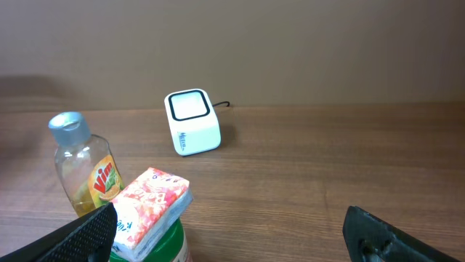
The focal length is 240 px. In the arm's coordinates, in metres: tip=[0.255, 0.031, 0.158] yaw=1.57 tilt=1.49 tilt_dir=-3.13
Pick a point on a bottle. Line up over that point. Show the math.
Bottle: pixel (89, 177)
Spot straight below the gripper: below the picture
Offset right in the picture ≈ -0.152 m
Offset up in the picture ≈ 0.120 m
Picture right, in the arm's axes = (cos(yaw), sin(yaw)) = (cos(1.57), sin(1.57)) = (0.001, 1.000)
Picture up, in the arm's axes = (-sin(yaw), cos(yaw)) = (-1.000, 0.001)
Move = offset right × picture right + offset up × picture up = -0.152 × (0.001, 1.000) + 0.120 × (-1.000, 0.001) = (-0.120, -0.152) m
Goal = tip + move = (0.255, 0.031) + (-0.120, -0.152) = (0.135, -0.121) m
Length of the move = √((-0.120)² + (-0.152)²) = 0.194 m
Lined up already (within 0.02 m)? 0.194 ≥ 0.02, so no
